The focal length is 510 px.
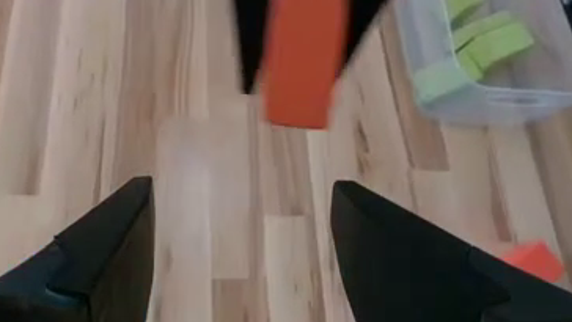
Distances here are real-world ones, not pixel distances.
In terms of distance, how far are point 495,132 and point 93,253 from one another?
503mm

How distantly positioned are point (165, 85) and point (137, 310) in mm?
375

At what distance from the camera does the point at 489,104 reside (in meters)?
0.481

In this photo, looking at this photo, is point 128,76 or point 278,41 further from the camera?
point 128,76

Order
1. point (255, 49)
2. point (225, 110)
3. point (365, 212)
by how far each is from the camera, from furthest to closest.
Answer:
point (225, 110) > point (255, 49) > point (365, 212)

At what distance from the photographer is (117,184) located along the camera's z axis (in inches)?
15.76

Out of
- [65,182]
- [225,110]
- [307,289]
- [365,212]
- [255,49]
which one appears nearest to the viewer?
[365,212]

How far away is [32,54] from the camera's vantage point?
416mm

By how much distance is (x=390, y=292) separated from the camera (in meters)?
0.085

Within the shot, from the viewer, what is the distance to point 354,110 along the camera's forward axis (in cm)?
48.5

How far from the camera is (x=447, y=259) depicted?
76 millimetres

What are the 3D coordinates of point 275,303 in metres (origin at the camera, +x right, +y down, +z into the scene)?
(-0.010, 0.109, 0.405)

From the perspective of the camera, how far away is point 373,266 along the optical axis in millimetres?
90

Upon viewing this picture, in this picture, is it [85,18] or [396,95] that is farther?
[396,95]

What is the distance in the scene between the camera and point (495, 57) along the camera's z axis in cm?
51.3

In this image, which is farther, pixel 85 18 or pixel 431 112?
pixel 431 112

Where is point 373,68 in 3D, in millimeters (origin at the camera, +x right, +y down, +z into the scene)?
(83, -91, 508)

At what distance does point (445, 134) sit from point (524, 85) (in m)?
0.114

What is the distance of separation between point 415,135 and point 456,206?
7.1 centimetres

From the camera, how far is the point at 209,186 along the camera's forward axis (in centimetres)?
42.2

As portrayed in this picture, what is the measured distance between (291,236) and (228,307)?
7.6cm

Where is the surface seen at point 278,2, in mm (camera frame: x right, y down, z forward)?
(-2, -34, 106)

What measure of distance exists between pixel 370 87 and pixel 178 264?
24.6cm
